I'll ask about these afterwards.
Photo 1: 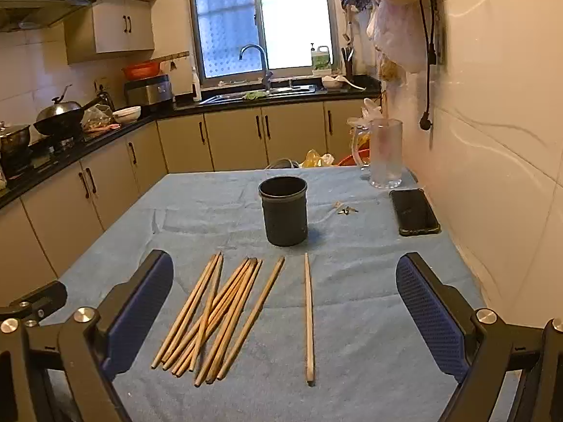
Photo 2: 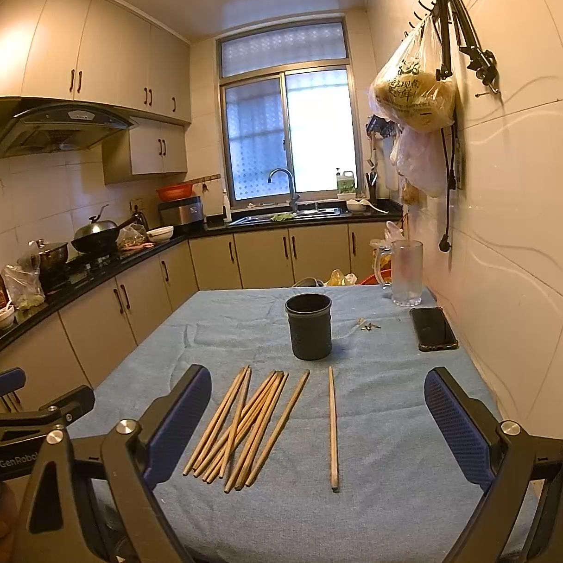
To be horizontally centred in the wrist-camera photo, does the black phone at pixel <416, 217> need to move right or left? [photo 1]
Left.
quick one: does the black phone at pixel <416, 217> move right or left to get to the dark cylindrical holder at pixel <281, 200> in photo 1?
Left.
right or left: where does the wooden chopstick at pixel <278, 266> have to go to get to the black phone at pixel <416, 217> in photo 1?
Right.
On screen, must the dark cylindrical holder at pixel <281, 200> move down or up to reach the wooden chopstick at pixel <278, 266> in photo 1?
Down.
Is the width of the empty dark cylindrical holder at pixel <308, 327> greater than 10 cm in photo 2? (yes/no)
No.
